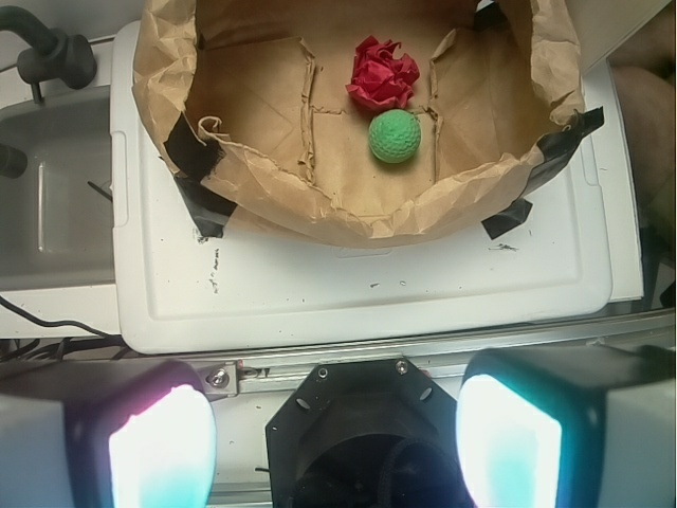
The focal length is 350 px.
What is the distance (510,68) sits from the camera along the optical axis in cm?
26.9

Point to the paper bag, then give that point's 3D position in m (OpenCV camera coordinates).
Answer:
(349,217), at (0.012, -0.019, 0.156)

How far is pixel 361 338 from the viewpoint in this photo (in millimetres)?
278

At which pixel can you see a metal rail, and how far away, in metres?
(423, 345), 0.271 metres

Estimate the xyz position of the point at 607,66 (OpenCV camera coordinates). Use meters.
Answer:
(0.263, -0.177, 0.288)

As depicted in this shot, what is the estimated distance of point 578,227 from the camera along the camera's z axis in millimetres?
280

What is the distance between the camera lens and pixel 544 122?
0.19 meters

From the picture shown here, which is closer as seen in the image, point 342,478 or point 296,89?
point 342,478

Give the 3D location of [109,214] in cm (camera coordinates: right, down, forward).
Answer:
(-18.3, -3.9, 29.2)

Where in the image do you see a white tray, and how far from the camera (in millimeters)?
(349, 286), 280 millimeters

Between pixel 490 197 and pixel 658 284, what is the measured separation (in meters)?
0.25

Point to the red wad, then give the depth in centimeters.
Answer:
(383,75), 24.4 centimeters

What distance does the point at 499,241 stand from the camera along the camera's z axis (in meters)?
0.28

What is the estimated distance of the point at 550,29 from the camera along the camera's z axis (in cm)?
17.9

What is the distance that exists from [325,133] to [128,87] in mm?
181

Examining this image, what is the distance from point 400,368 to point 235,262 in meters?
0.15

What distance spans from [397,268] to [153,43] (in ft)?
0.72

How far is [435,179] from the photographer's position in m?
0.28

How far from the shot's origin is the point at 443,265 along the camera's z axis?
0.28m

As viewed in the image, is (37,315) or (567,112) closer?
(567,112)
